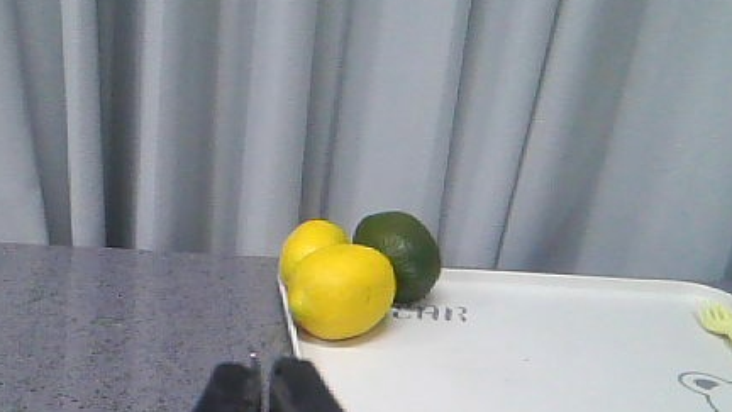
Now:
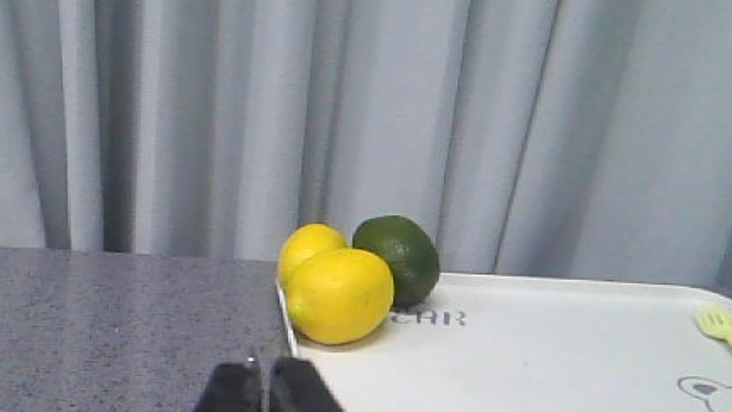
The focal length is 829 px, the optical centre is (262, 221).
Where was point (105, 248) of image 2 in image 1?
[108, 244]
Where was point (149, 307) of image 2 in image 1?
[151, 303]
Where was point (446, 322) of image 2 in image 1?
[447, 318]
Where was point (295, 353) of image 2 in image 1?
[297, 349]
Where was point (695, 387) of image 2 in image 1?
[696, 382]
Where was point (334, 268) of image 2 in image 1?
[335, 264]
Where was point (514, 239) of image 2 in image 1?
[516, 236]
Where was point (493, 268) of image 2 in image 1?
[495, 264]
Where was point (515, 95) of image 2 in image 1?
[517, 92]
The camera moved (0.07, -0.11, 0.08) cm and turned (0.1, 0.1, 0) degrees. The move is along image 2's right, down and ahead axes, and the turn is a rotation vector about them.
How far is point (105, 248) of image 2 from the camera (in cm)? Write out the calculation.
Same point in image 1: (108, 244)
Lens distortion: small
Corrected for the turn = (108, 244) rotated by (-0.1, -0.1, 0) degrees = (106, 245)
Shift in y = 245 - 248 = -3 px, too small to triangulate
Estimated depth ~ 77.4 cm
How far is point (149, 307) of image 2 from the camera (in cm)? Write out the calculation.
Same point in image 1: (151, 303)
Lens distortion: small
Corrected for the turn = (151, 303) rotated by (-0.1, -0.1, 0) degrees = (150, 304)
Shift in y = 304 - 307 = -3 px, too small to triangulate
Estimated depth ~ 62.0 cm
